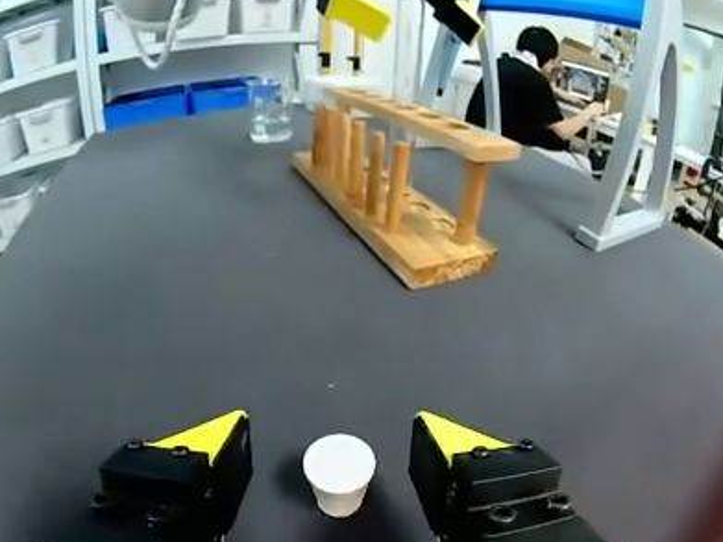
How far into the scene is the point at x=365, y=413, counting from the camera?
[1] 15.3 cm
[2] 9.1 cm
[1] 15.3 cm
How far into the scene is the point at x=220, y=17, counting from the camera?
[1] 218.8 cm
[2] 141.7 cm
[2] 141.7 cm
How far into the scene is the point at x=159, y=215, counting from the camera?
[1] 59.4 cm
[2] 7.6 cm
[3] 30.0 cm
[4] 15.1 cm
[3] 30.0 cm
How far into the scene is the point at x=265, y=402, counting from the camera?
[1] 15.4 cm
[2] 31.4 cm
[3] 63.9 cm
[1] 15.4 cm
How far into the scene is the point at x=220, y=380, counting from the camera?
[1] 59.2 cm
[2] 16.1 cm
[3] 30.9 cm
[2] 16.1 cm
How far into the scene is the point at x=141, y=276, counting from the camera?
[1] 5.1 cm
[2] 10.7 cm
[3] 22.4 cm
[3] 22.4 cm
